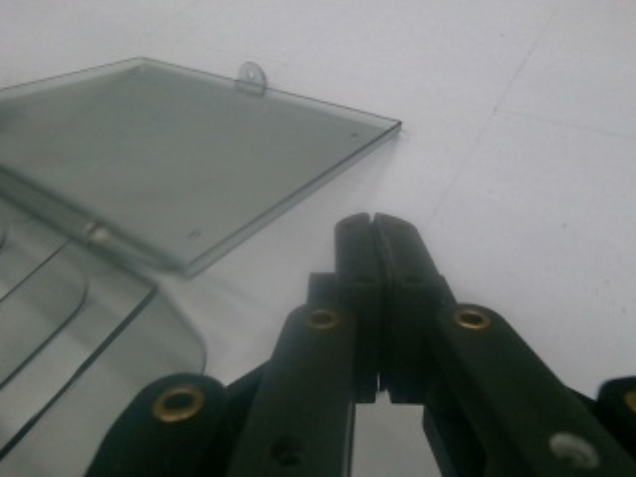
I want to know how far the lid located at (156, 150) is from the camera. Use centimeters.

Roughly 21.4 cm.

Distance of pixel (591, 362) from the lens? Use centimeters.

About 11.8 cm.

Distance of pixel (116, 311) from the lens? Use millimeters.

Close to 158 mm.

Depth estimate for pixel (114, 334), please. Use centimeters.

Close to 15.2 cm.

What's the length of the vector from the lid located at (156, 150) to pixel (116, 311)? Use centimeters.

8.9 cm or so.

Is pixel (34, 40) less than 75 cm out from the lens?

yes

